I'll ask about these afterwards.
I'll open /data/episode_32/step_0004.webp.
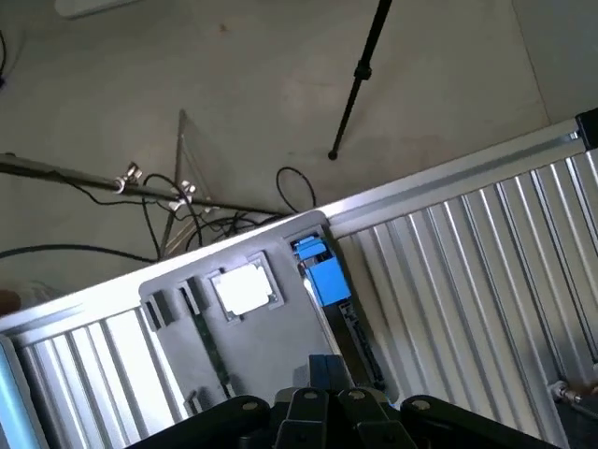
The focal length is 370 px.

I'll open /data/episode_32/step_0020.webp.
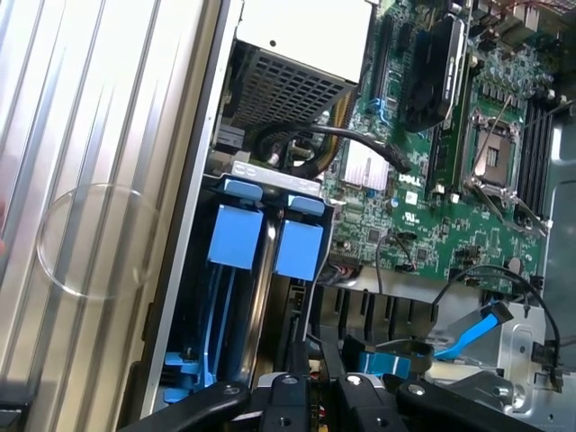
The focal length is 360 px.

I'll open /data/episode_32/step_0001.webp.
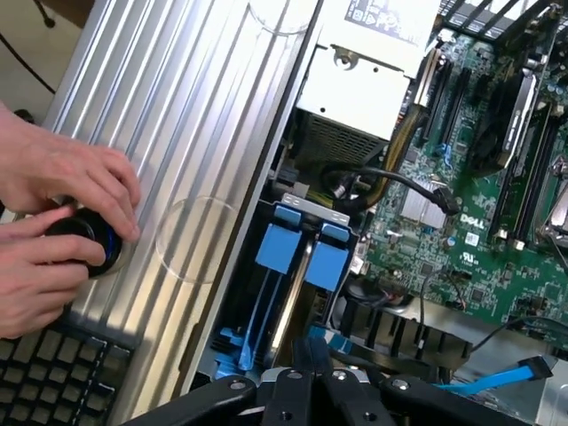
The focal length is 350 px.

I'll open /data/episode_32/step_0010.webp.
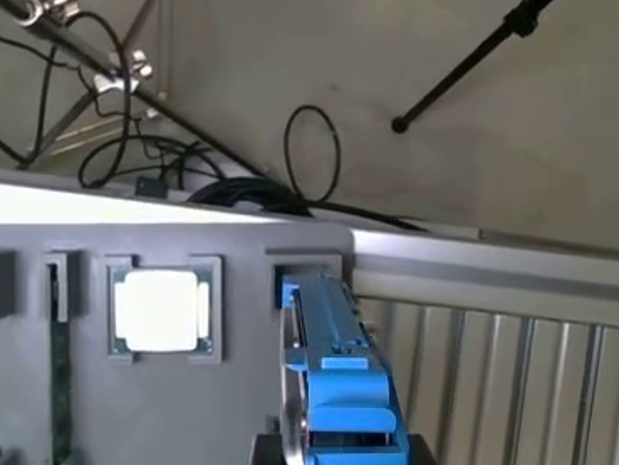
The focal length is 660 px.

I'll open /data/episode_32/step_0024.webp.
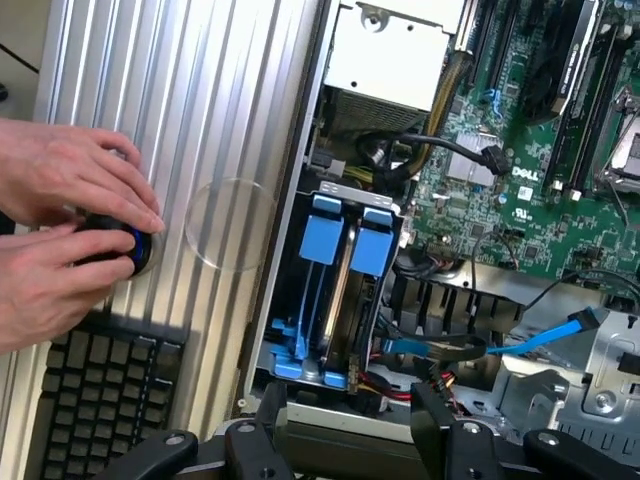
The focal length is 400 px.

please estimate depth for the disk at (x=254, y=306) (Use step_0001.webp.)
24cm
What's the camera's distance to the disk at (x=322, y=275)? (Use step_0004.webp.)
23cm
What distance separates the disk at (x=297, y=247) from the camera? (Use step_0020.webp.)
17cm
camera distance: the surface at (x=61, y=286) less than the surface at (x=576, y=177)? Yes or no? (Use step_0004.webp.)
no
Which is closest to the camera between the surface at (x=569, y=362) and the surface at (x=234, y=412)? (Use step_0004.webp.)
the surface at (x=234, y=412)
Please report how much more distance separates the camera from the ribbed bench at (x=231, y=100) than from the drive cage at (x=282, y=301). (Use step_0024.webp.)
10cm
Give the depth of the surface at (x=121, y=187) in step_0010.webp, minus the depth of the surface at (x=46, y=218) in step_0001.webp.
78cm
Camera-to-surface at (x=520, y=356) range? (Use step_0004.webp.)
38cm
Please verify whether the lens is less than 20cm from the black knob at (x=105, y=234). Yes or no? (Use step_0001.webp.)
no
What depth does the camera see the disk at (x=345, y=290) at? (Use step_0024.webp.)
25cm
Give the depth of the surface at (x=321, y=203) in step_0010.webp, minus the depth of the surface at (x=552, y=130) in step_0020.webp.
76cm
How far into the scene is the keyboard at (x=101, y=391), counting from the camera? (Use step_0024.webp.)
38cm
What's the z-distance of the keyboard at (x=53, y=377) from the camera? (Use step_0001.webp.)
33cm
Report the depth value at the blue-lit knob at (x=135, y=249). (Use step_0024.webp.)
36cm
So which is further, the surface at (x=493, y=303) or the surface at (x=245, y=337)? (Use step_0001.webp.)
the surface at (x=493, y=303)
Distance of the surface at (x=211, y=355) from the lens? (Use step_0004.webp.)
36cm
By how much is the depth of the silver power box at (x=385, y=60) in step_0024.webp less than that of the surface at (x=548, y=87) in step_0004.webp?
97cm
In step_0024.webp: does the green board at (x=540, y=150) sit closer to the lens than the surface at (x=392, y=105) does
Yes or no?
no
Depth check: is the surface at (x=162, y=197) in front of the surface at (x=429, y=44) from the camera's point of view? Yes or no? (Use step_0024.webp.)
no
